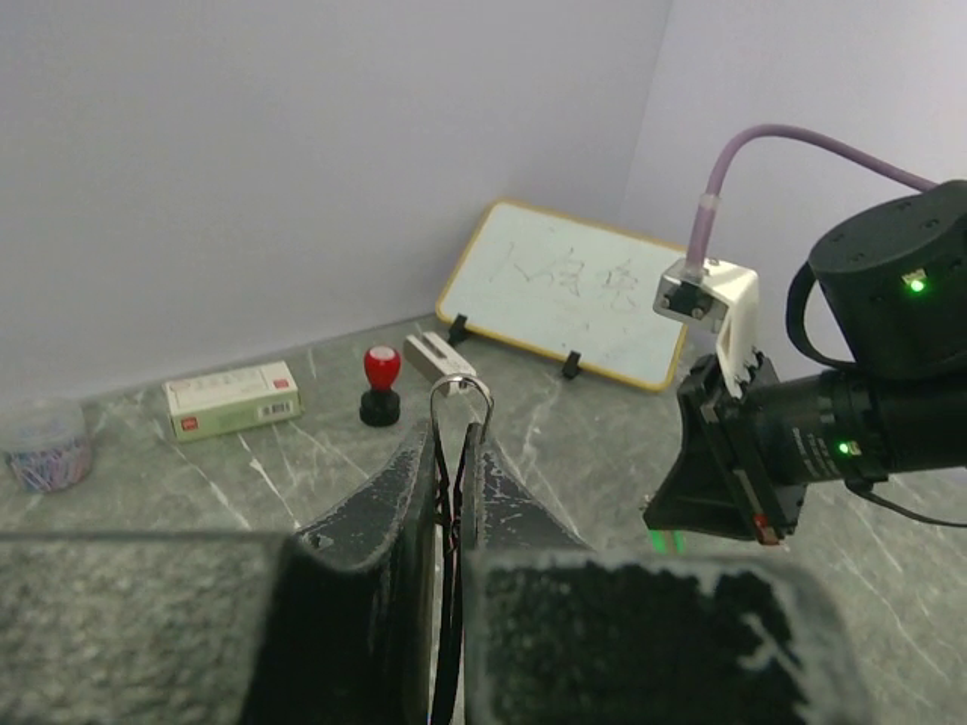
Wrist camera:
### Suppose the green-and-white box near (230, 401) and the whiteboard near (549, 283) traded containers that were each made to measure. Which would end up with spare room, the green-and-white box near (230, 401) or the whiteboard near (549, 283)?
The green-and-white box

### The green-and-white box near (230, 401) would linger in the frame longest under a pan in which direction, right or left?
Left

